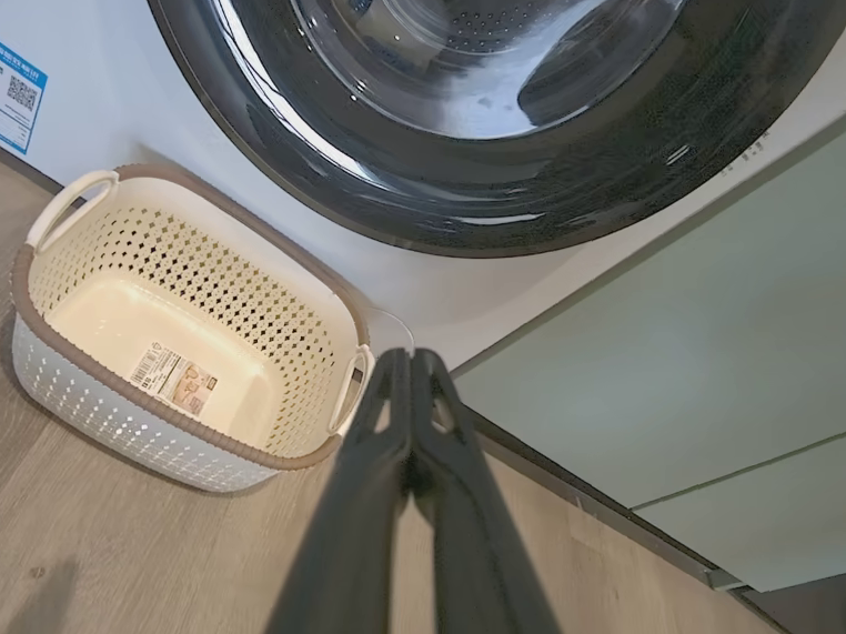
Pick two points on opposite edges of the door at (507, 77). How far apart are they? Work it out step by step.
Actual span ≈ 46.6 cm
Edges: (183, 77), (812, 77)
Span in pixels = 812 − 183 = 629 px
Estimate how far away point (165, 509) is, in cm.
50.2
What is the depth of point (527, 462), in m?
0.883
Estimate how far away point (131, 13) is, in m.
0.443
